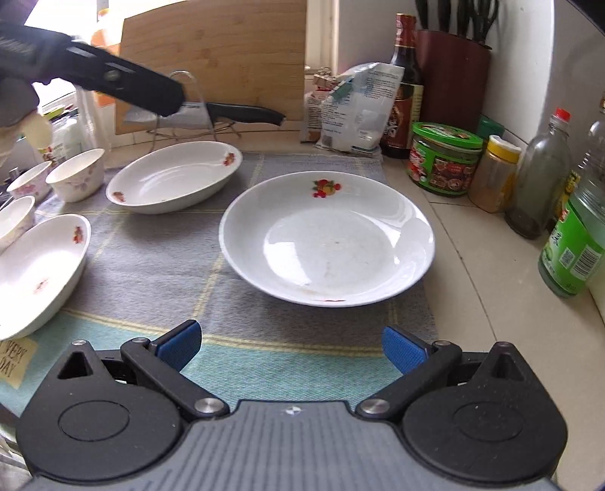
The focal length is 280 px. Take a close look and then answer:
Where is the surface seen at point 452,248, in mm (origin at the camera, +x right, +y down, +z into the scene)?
(163, -10, 254)

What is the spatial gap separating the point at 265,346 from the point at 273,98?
1.204 ft

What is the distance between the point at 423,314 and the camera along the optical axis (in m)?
0.195

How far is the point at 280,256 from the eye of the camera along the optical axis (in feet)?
0.771

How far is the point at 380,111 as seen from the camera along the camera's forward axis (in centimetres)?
35.8

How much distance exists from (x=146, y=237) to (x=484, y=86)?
0.536 metres

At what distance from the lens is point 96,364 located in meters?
0.067

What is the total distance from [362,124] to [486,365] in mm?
392

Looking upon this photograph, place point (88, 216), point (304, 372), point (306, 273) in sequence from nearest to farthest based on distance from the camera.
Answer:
1. point (304, 372)
2. point (306, 273)
3. point (88, 216)

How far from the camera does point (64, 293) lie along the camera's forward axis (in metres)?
0.176

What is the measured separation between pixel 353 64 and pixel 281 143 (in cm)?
20.5

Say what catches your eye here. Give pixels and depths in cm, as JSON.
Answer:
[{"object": "grey cloth mat", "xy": [151, 272], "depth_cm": 22.7}]

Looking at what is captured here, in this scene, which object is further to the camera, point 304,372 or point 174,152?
point 174,152

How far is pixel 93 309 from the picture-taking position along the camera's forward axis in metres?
0.192

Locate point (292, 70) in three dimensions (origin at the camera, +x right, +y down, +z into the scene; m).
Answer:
(-0.001, -0.290, 0.363)

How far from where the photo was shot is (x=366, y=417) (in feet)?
0.165

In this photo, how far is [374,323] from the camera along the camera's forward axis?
19.2 centimetres

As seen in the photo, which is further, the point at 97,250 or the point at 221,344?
the point at 97,250
